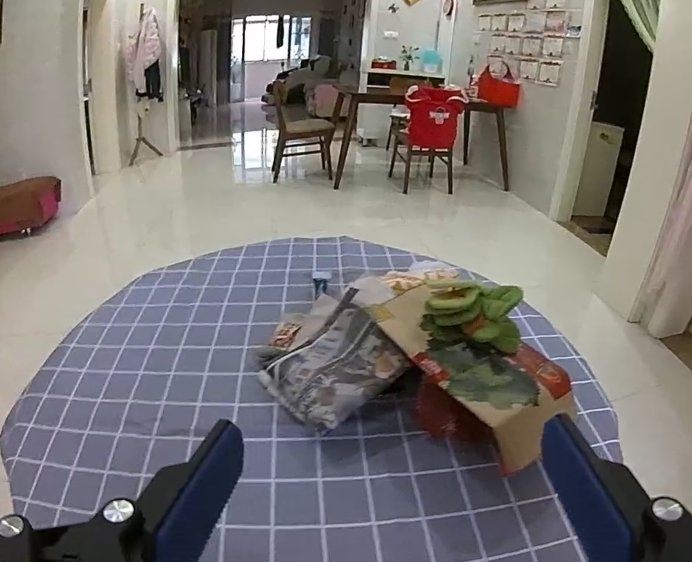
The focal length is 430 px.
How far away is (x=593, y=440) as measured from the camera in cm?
29.3

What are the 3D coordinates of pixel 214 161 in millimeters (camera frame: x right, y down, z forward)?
(-1255, -1128, 3769)

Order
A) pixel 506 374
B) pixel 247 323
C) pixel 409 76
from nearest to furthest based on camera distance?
pixel 506 374
pixel 247 323
pixel 409 76

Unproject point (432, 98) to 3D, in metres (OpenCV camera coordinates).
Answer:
(0.562, -1.245, 2.653)

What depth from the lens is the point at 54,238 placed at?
2.322m

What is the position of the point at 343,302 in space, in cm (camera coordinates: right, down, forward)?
(-0.2, 2.0, 38.9)

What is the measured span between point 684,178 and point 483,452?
1690 mm

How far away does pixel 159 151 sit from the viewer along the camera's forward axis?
159.64 inches

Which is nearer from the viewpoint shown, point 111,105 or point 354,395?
point 354,395

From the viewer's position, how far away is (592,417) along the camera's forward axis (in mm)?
314

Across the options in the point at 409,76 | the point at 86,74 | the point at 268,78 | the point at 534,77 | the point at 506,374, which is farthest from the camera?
the point at 268,78

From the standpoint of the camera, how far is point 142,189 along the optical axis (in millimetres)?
3103

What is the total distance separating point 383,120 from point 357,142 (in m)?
0.358

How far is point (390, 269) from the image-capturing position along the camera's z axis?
537 millimetres

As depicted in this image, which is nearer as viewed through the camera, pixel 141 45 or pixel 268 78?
pixel 141 45

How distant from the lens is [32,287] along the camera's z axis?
180.6 cm

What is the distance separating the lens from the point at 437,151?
2992mm

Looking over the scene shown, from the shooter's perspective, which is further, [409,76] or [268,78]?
[268,78]

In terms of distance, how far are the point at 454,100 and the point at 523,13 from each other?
109.3cm

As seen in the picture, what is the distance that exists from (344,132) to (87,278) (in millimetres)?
1943

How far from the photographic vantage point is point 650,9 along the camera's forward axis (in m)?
1.512

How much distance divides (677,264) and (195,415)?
73.38 inches

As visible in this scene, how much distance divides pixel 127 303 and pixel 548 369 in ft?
1.472
